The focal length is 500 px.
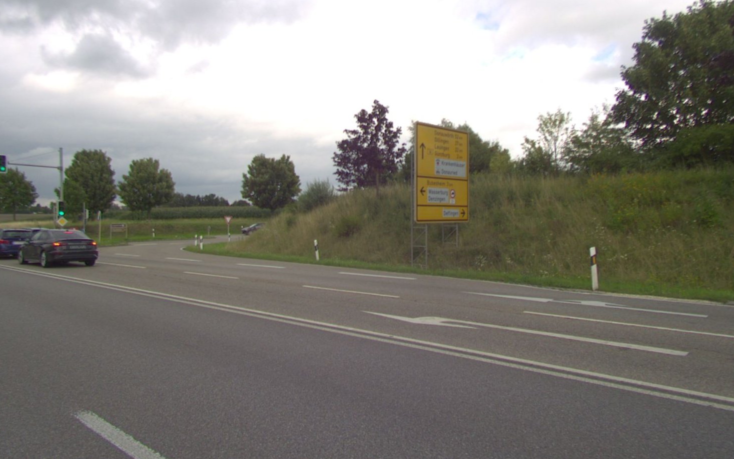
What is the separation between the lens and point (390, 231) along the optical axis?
25487mm

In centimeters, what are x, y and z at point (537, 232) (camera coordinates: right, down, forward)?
(668, 10, 1965)

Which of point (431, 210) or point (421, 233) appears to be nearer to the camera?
point (431, 210)

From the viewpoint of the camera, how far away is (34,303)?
9.68m

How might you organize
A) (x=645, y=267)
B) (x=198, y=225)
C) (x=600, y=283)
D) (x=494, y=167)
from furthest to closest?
1. (x=198, y=225)
2. (x=494, y=167)
3. (x=645, y=267)
4. (x=600, y=283)

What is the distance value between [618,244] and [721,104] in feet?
36.8

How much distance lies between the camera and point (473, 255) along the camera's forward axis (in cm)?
2052

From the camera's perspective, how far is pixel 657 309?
9.69 m

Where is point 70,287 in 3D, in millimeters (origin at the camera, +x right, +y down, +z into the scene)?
(-7573, 1428, 12630)

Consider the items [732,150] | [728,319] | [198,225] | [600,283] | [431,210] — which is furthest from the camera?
[198,225]

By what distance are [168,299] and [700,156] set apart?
24.6 meters

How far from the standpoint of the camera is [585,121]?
96.5ft

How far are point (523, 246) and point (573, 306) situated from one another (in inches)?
387

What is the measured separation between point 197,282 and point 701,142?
2133cm

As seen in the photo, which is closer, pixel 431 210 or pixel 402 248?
pixel 431 210

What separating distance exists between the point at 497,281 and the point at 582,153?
1462cm

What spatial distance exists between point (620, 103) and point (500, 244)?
1191 centimetres

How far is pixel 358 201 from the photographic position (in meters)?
34.6

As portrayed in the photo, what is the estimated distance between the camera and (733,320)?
8.41 m

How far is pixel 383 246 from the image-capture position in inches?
966

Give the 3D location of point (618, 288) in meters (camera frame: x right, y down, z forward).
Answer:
(6.21, 1.42, 12.47)

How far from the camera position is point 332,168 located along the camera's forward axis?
52310 mm

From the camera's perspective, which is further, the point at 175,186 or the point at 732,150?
the point at 175,186
